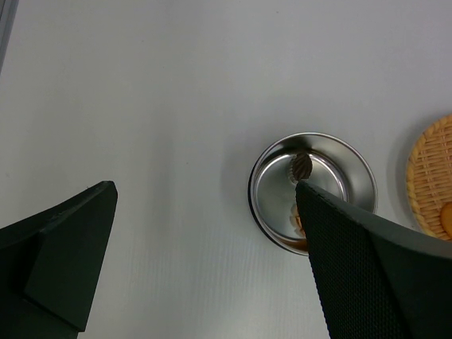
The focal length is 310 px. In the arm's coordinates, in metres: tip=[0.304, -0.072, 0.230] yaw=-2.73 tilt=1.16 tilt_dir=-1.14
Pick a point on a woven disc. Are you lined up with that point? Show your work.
Woven disc: pixel (430, 165)
Spot straight below the gripper: (215, 219)
Offset right in the picture ≈ 0.234 m
Offset up in the picture ≈ 0.054 m
Picture right, in the arm's axes = (cos(yaw), sin(yaw)) = (cos(-2.73), sin(-2.73)) = (-0.916, -0.400)
Picture up, in the arm's axes = (-sin(yaw), cos(yaw)) = (0.400, -0.916)
Move = offset right * picture right + offset up * picture up = 0.234 * (-0.916, -0.400) + 0.054 * (0.400, -0.916) = (-0.193, -0.143) m
Target = tip + move = (0.304, -0.072) + (-0.193, -0.143) = (0.111, -0.215) m
Distance to move = sqrt((-0.193)^2 + (-0.143)^2) = 0.240 m
Lined up (within 0.02 m)? 0.240 >= 0.02, so no
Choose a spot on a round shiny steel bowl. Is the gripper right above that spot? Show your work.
Round shiny steel bowl: pixel (341, 171)
Spot straight below the gripper: (215, 219)
Offset right in the picture ≈ 0.139 m
Offset up in the picture ≈ 0.049 m
Picture right, in the arm's axes = (cos(yaw), sin(yaw)) = (cos(-2.73), sin(-2.73)) = (-0.916, -0.400)
Picture up, in the arm's axes = (-sin(yaw), cos(yaw)) = (0.400, -0.916)
Move = offset right * picture right + offset up * picture up = 0.139 * (-0.916, -0.400) + 0.049 * (0.400, -0.916) = (-0.108, -0.100) m
Target = tip + move = (0.304, -0.072) + (-0.108, -0.100) = (0.196, -0.172) m
Distance to move = sqrt((-0.108)^2 + (-0.100)^2) = 0.147 m
Lined up (within 0.02 m)? 0.147 >= 0.02, so no
